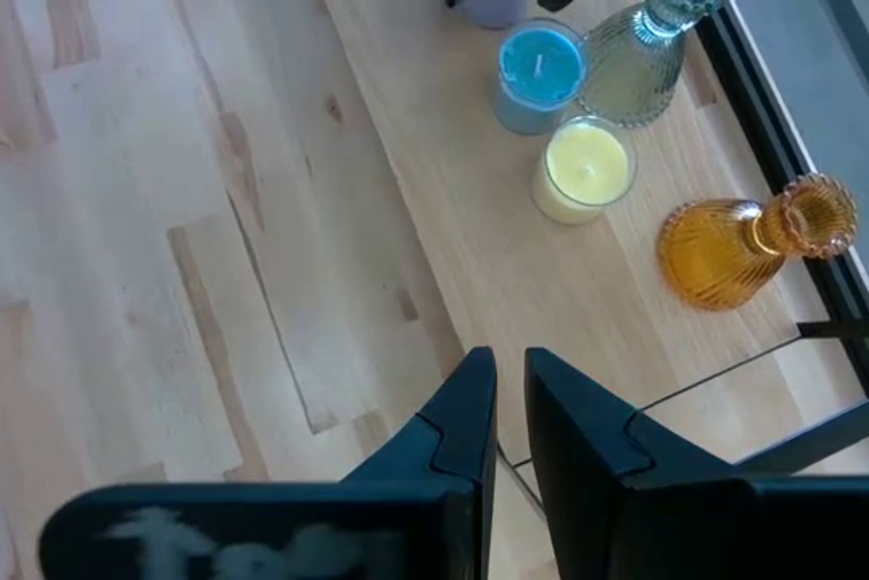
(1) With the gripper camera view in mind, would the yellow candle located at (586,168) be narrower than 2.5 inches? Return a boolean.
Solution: True
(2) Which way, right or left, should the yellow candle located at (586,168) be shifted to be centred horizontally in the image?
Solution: left
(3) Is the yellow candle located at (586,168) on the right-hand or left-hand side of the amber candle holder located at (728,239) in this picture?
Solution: left
